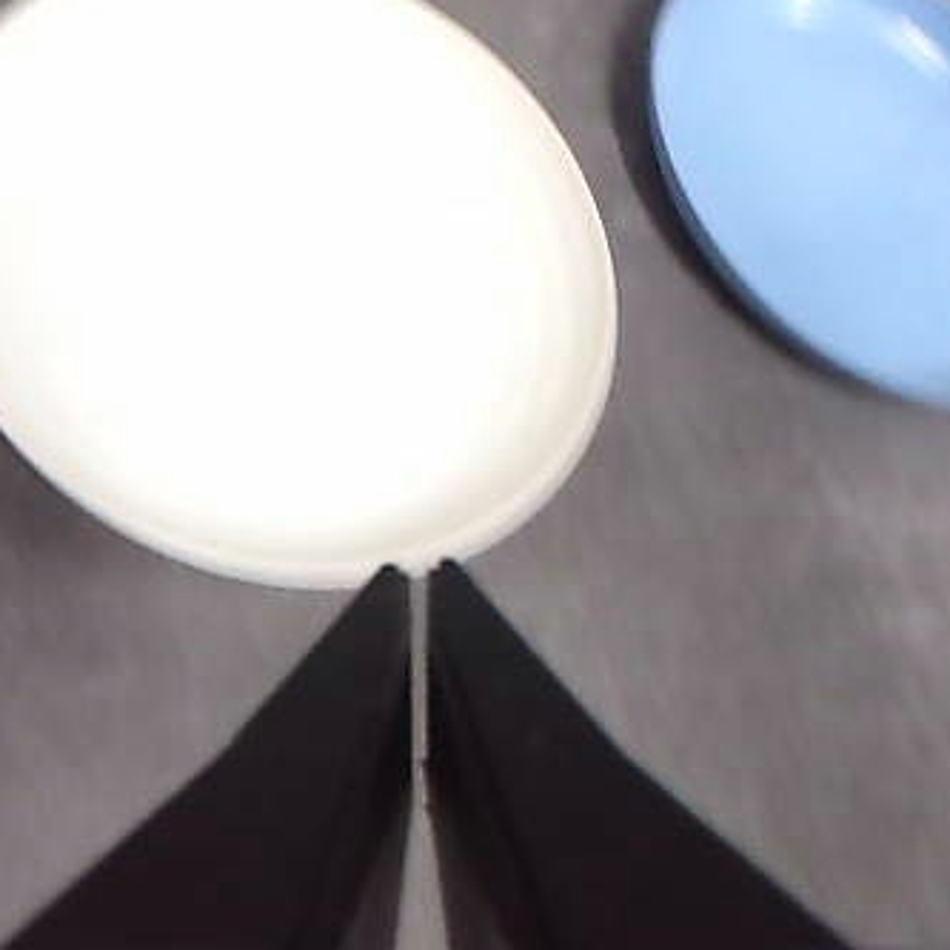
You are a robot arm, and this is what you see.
Prompt: What is the lateral distance, with direction, from the gripper tips to the blue plate @ (880, 164)?
A. right: 178 mm
B. left: 178 mm
Response: A. right: 178 mm

Prompt: Range to the white plate @ (261, 255)?
A. 388 mm
B. 725 mm
Response: A. 388 mm

Prompt: Relative to the hand, does the white plate @ (261, 255) fall on the left or right?
A. right
B. left
Response: B. left

Prompt: How far forward, along the gripper's axis, is the blue plate @ (880, 164) from the tips of the jaws?
A. 184 mm
B. 88 mm
C. 387 mm
D. 42 mm
Response: C. 387 mm

